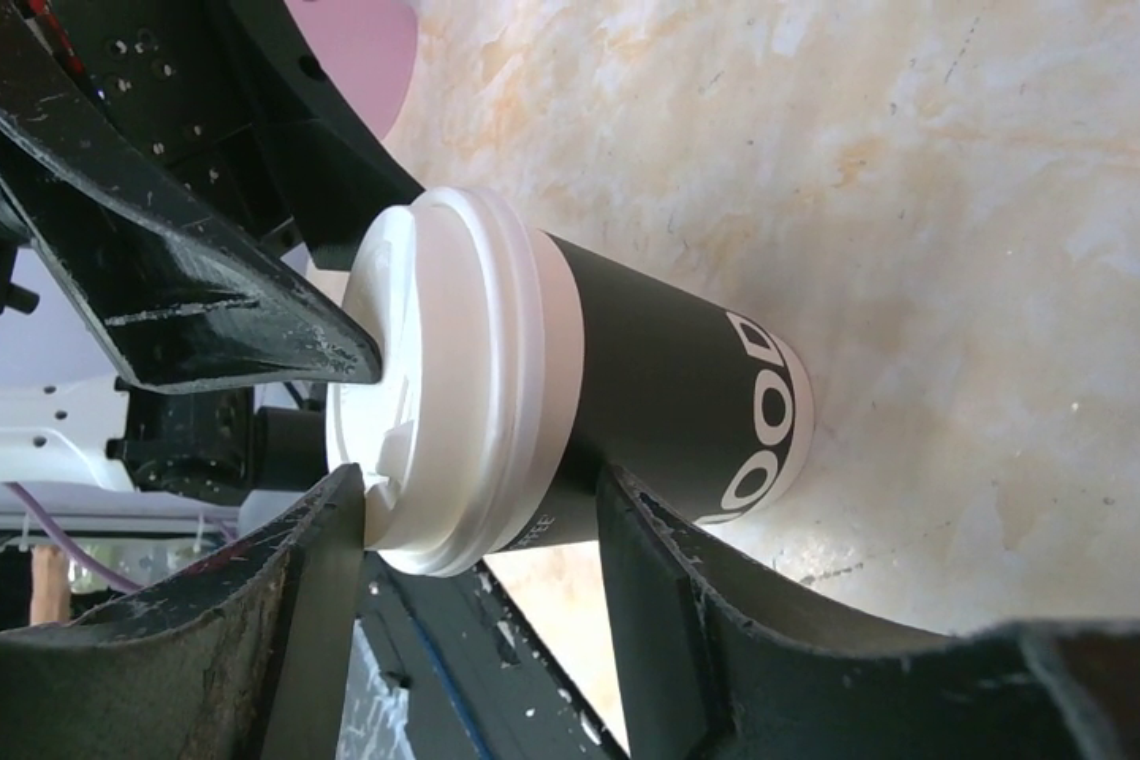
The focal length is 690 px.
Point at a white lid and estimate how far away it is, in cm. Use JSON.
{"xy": [452, 431], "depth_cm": 12.9}
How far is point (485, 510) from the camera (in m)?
0.133
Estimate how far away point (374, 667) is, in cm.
42.8
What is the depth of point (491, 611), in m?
0.327
